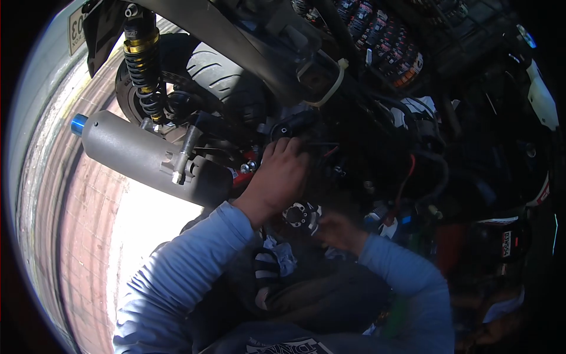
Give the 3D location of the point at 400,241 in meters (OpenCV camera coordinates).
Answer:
(0.696, 0.431, 0.900)

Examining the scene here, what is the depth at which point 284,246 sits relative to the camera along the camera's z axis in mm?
694

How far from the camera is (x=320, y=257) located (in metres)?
0.668

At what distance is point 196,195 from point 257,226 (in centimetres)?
17.9

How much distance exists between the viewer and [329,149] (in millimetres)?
381

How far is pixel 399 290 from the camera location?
0.272m

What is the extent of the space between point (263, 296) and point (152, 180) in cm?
51.9

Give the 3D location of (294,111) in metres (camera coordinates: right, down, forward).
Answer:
(0.018, -0.137, 0.393)

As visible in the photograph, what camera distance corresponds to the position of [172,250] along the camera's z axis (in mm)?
193

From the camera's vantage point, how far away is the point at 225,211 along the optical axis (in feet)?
0.786

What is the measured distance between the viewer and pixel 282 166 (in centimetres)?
28.7

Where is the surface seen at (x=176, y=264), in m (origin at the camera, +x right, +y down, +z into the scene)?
(-0.144, 0.120, 0.181)

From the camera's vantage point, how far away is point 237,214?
0.775ft

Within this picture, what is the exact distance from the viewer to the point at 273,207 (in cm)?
26.6

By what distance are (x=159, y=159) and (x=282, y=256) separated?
0.577m

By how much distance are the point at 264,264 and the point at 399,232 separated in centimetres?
80.2

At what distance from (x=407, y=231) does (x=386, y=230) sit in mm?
167

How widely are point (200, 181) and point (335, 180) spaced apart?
0.290 m
